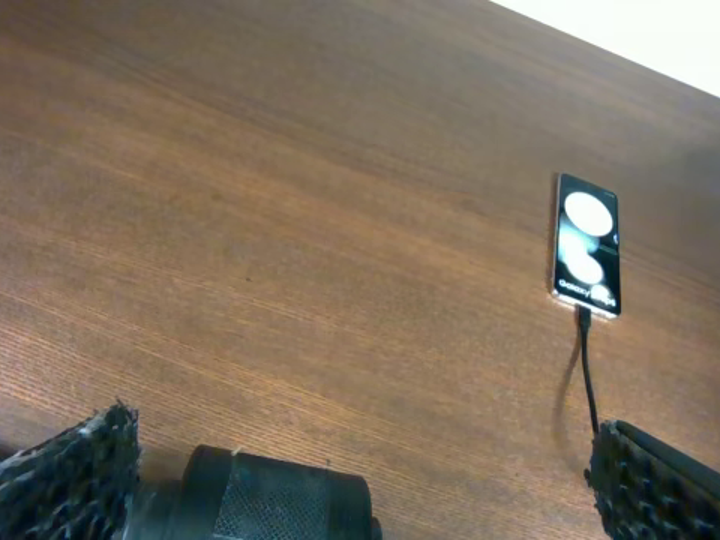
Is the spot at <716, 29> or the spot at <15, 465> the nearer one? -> the spot at <15, 465>
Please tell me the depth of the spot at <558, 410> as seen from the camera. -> 15.3 in
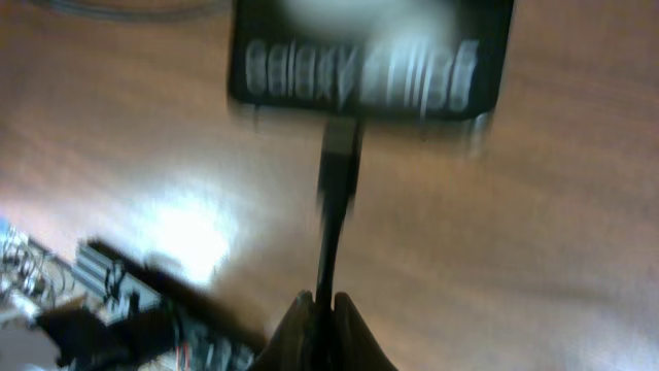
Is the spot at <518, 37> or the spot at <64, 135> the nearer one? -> the spot at <518, 37>
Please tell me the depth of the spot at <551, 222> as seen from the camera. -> 10.9 in
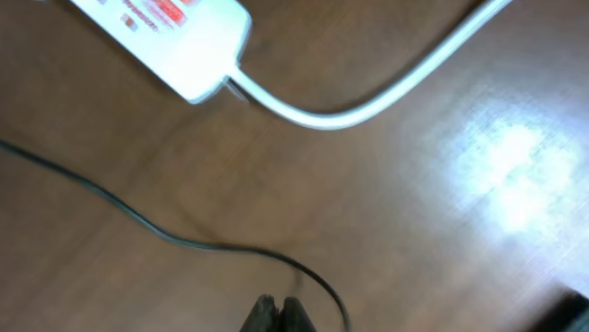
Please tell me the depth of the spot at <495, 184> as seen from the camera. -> 11.3 in
